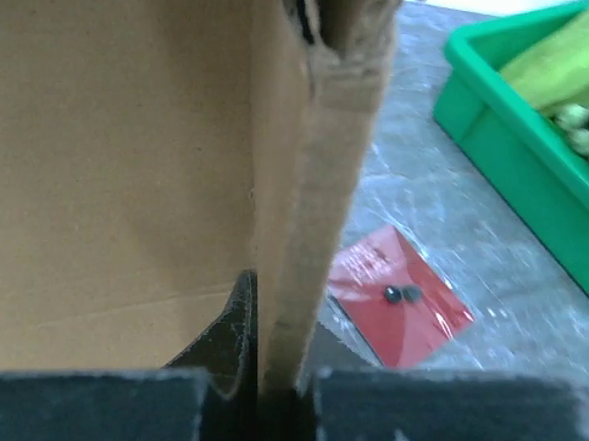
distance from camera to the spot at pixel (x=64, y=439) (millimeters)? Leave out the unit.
30

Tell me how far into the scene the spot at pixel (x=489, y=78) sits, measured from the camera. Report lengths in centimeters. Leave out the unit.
27.8

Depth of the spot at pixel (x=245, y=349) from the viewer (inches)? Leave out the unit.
3.5

